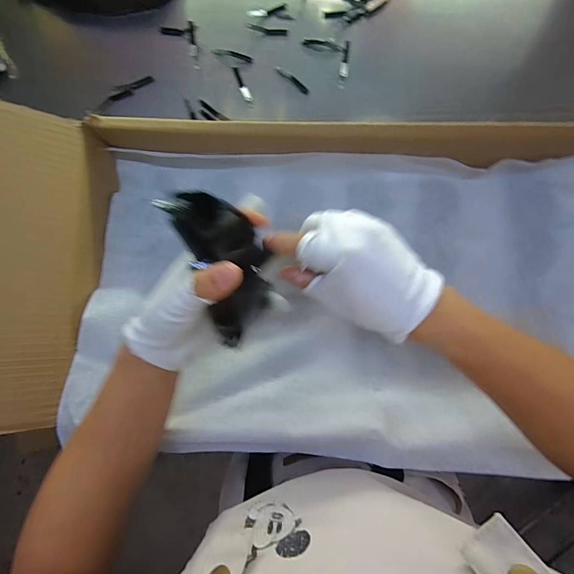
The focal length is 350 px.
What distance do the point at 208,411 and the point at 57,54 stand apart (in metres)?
0.682

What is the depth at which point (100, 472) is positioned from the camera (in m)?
0.267

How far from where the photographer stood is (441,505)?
1.255 feet

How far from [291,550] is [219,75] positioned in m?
0.487

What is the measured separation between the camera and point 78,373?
14.08 inches

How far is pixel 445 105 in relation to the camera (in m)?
0.441

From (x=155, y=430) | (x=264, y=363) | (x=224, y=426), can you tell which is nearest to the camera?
(x=155, y=430)

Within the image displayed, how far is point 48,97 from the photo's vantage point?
618 millimetres

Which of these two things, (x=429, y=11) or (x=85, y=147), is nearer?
(x=85, y=147)

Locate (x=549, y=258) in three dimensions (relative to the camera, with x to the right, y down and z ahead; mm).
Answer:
(313, -34, 417)

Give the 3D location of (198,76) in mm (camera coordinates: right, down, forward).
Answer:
(-112, -265, 438)

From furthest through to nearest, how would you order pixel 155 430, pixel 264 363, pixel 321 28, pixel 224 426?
pixel 321 28 > pixel 264 363 > pixel 224 426 > pixel 155 430

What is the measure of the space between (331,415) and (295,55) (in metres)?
0.426

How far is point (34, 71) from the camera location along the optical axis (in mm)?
604

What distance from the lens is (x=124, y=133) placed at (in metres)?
0.378

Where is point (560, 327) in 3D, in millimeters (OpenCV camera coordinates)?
(319, 47, 408)

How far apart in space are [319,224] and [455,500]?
0.346 metres

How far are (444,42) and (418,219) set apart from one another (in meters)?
0.228

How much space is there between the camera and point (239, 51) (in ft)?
1.432

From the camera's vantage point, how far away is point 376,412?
0.362 metres

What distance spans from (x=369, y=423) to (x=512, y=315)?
0.224 metres

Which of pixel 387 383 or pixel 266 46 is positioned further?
pixel 266 46
